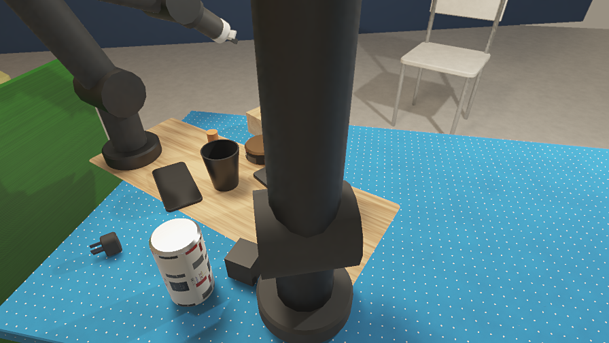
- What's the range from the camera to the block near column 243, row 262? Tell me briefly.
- Looks like 50.7 centimeters.
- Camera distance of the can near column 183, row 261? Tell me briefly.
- Its depth is about 43.8 centimeters.
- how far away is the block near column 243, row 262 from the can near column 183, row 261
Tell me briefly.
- approx 9.7 centimeters
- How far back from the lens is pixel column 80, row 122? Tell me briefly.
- 101.8 centimeters or so.
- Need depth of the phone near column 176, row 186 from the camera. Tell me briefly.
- Looks like 70.3 centimeters.
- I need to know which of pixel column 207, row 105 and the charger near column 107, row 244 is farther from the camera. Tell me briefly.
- Farther: pixel column 207, row 105
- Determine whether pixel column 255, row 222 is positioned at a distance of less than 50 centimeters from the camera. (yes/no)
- yes
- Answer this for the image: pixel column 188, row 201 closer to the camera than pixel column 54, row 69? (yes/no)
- yes
